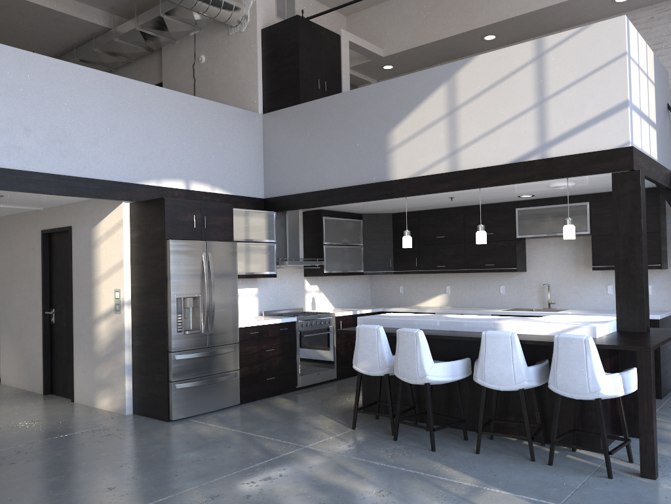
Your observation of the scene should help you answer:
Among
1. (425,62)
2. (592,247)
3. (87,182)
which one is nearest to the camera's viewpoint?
(87,182)

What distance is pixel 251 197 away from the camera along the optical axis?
7350 millimetres

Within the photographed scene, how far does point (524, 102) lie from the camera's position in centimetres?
537

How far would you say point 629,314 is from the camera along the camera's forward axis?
4.80 meters

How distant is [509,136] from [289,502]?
12.4ft

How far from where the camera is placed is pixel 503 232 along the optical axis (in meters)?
7.58

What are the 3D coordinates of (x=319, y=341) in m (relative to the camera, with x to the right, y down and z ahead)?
(-0.20, 1.01, 7.31)

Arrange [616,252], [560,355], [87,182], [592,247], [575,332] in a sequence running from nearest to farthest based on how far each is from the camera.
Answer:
[560,355]
[575,332]
[616,252]
[87,182]
[592,247]

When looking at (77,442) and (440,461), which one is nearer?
(440,461)

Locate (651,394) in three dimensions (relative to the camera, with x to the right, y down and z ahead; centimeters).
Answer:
(209, 88, 383)

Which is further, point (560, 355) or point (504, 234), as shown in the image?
point (504, 234)

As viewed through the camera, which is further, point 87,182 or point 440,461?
point 87,182

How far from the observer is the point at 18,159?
17.1 ft

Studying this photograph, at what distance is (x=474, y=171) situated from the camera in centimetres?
566

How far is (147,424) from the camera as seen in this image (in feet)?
18.3

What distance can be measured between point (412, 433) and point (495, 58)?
3575mm

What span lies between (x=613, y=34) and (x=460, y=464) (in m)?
3.73

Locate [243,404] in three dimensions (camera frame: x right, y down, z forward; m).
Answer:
(-1.00, 1.56, 6.34)

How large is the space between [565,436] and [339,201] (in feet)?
11.6

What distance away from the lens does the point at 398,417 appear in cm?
484

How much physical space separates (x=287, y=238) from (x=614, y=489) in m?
4.81

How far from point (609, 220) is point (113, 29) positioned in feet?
24.2

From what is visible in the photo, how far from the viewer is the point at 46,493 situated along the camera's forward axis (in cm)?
384
